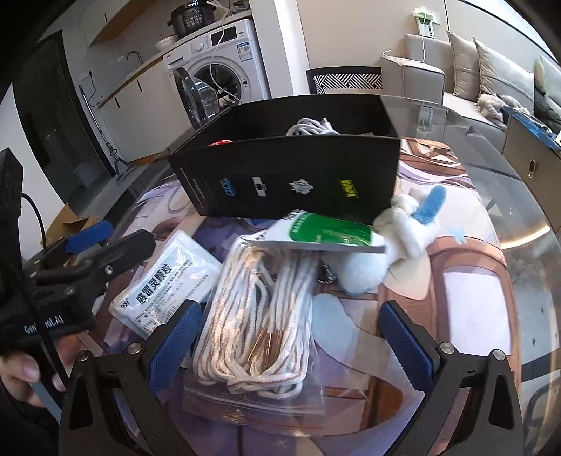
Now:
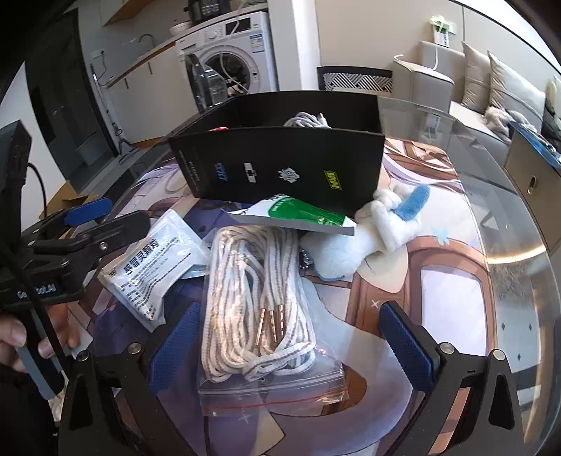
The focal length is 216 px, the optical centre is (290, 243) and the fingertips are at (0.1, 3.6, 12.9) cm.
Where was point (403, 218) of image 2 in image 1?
[422, 222]
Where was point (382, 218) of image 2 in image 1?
[404, 225]
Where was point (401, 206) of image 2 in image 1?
[419, 210]
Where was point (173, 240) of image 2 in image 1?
[185, 263]
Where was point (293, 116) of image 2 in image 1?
[295, 123]
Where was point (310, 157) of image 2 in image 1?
[322, 166]
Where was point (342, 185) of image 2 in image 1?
[359, 193]
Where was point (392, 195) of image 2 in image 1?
[410, 200]
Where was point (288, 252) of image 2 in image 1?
[304, 271]
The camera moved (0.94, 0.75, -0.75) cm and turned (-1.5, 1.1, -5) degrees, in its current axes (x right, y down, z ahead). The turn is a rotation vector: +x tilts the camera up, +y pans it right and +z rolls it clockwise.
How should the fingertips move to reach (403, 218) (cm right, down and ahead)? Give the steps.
Same point in image 1: (422, 222)
Lens distortion: too large to triangulate
Estimated depth ≈ 13.5 cm
Right of the camera ≈ 7.8 cm
Down from the camera ≈ -1.7 cm
Offset = (right, down, depth) - fingertips = (7.8, -1.7, 13.5) - (0.1, 3.6, 12.9) = (7.7, -5.3, 0.6) cm
Would the fingertips close on that exact spot? no
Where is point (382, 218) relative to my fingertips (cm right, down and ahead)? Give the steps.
Same point in image 1: (404, 225)
Lens distortion: too large to triangulate
Estimated depth ≈ 12.2 cm
Right of the camera ≈ 5.5 cm
Down from the camera ≈ -1.5 cm
Offset = (right, down, depth) - fingertips = (5.5, -1.5, 12.2) - (0.1, 3.6, 12.9) = (5.4, -5.1, -0.7) cm
Would the fingertips close on that exact spot? no
